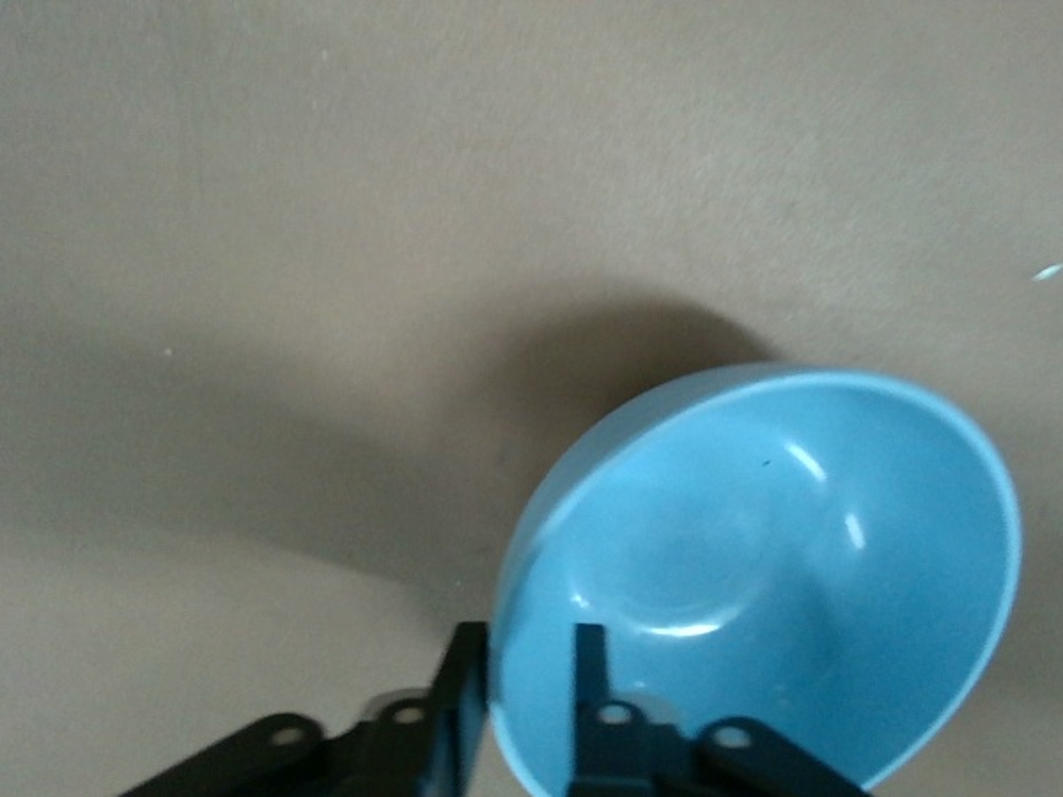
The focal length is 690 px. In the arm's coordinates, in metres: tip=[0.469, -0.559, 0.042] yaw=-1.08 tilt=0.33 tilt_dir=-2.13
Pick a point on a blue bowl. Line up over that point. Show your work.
Blue bowl: at (789, 541)
Spot straight below the gripper: (529, 692)
Offset right in the image ≈ 0.083 m
Offset up in the image ≈ 0.013 m
Image right, in the arm's axes = (cos(yaw), sin(yaw)) = (cos(-1.08), sin(-1.08)) = (0.471, -0.882)
Image up, in the arm's axes = (-sin(yaw), cos(yaw)) = (0.882, 0.471)
Move = offset right × image right + offset up × image up = 0.083 × (0.471, -0.882) + 0.013 × (0.882, 0.471) = (0.051, -0.067) m
Goal = tip + move = (0.469, -0.559) + (0.051, -0.067) = (0.520, -0.626) m
Distance to move = √(0.051² + (-0.067)²) = 0.084 m
Lined up before the move (within 0.02 m)? 0.084 ≥ 0.02, so no
